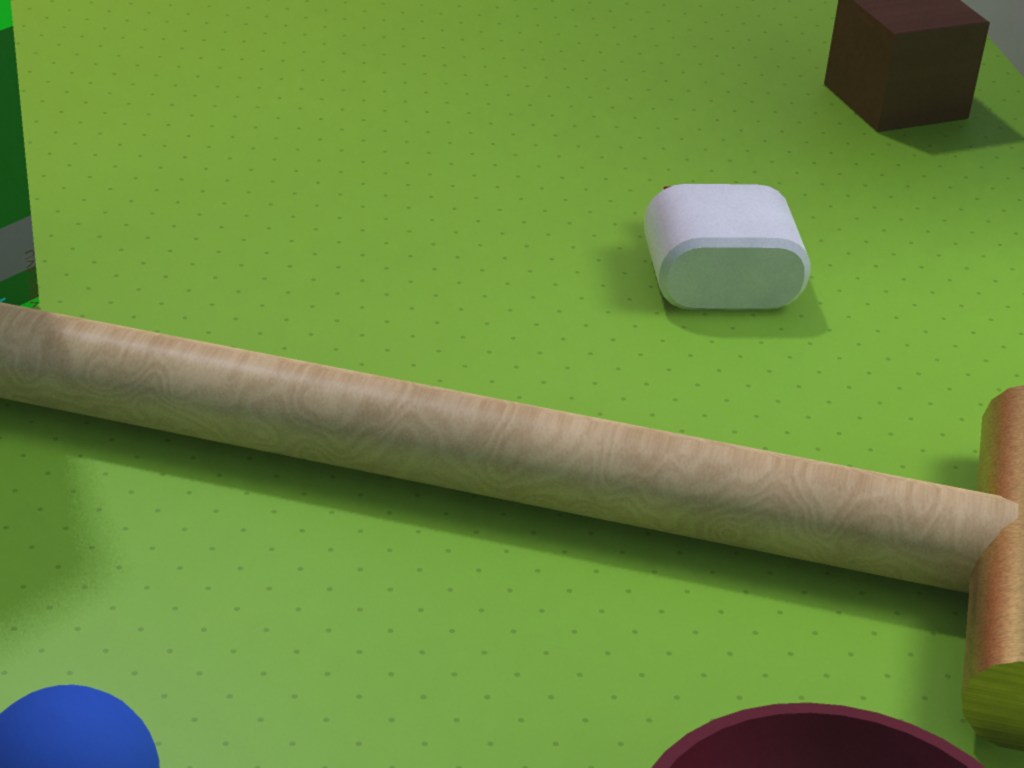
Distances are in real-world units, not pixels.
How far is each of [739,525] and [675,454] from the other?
0.02 meters

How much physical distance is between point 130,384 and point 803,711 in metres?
0.20

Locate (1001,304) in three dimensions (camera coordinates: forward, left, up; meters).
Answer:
(0.592, -0.150, 0.024)

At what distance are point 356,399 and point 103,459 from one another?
70 mm

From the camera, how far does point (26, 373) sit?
1.654 feet

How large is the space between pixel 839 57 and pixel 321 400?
0.29 meters

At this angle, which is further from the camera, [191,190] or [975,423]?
[191,190]

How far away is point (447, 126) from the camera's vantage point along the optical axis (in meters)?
0.66

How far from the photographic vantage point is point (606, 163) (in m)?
0.65

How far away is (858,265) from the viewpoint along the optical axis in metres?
0.61

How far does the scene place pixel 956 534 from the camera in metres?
0.47

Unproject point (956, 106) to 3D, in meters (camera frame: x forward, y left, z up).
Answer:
(0.686, -0.158, 0.098)

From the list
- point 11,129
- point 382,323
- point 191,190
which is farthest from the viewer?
point 191,190

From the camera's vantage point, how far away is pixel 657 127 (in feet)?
2.21

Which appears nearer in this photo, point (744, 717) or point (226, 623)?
point (744, 717)

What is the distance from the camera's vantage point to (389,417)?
19.21 inches

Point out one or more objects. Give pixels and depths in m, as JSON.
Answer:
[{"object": "plug", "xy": [725, 247], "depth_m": 0.564}]

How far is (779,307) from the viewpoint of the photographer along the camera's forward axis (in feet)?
1.90
